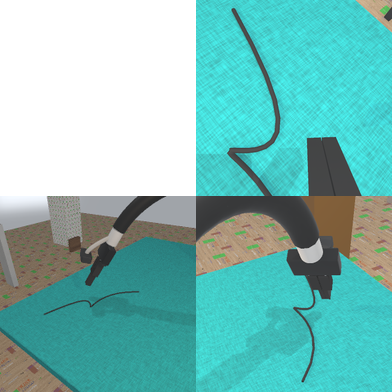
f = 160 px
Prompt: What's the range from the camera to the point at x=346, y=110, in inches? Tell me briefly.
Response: 7.0 inches, roughly.

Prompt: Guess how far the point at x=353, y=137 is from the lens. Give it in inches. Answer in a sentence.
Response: The camera is 6.7 inches from the point at x=353, y=137.

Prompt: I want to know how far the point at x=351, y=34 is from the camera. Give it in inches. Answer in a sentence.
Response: The depth is 8.2 inches.

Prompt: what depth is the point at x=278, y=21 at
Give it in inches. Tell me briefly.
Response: About 8.2 inches from the camera.

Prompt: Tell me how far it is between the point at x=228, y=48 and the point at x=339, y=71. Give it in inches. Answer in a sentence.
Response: They're about 5.4 inches apart.

